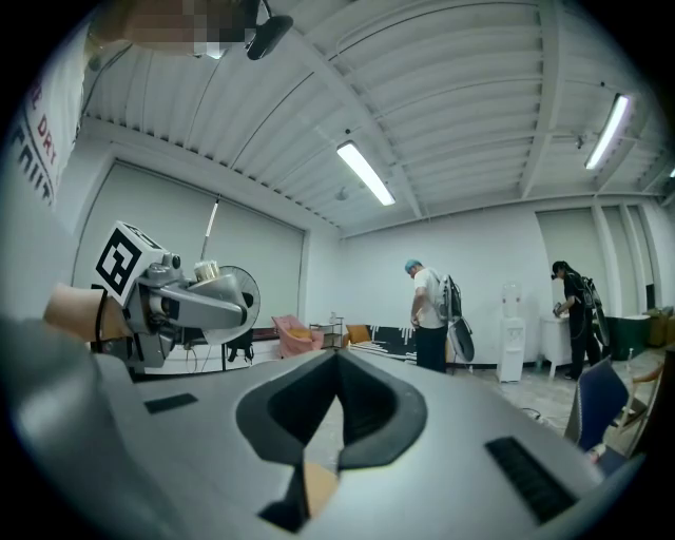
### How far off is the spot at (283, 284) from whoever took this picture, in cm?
287.1 cm

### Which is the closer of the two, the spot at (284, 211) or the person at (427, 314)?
the person at (427, 314)

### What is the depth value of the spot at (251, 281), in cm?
167.5 cm

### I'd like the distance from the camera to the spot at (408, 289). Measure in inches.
113.2 in

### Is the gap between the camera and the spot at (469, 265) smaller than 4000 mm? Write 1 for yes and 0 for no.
1

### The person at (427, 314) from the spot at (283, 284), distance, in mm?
2436 mm

